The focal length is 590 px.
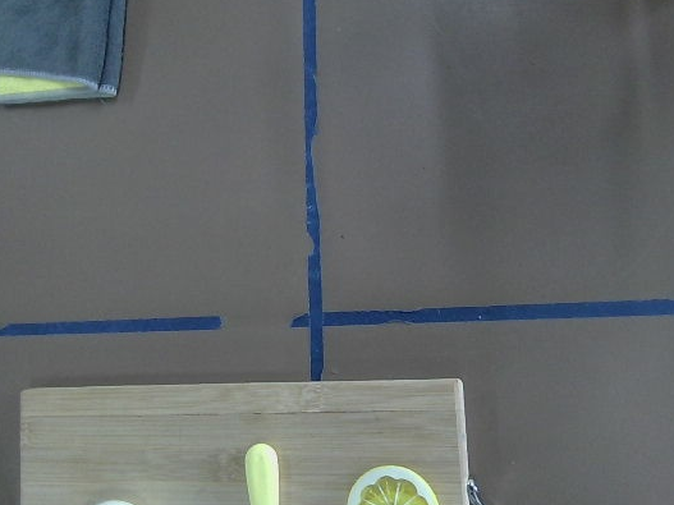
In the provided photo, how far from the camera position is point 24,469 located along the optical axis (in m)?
0.450

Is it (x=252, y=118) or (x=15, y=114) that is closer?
(x=252, y=118)

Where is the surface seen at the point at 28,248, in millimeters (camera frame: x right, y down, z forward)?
(-247, -3, 487)

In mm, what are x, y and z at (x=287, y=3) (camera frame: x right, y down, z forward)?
(-37, -185, 446)

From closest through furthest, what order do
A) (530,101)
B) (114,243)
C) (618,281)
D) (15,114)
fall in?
(618,281)
(530,101)
(114,243)
(15,114)

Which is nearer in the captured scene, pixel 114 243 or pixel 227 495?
pixel 227 495

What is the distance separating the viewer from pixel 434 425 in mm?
375

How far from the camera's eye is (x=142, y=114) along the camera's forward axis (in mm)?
470

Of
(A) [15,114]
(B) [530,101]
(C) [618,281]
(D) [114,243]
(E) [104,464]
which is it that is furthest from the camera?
(A) [15,114]

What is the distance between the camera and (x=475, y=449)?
0.380 m

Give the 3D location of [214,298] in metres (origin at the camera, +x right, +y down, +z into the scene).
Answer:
(-0.090, 0.034, 0.440)

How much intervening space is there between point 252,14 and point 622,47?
0.263 m

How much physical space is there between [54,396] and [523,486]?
343mm

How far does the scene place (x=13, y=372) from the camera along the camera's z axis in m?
0.480

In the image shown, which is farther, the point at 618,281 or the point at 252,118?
the point at 252,118

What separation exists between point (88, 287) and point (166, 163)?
0.115 meters

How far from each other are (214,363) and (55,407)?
12.6cm

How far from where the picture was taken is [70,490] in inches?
17.25

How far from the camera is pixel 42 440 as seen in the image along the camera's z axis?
17.66 inches

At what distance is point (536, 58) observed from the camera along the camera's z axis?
0.393 metres

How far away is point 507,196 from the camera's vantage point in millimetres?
390

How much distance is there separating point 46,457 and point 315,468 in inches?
8.23

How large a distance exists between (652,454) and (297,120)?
324 millimetres
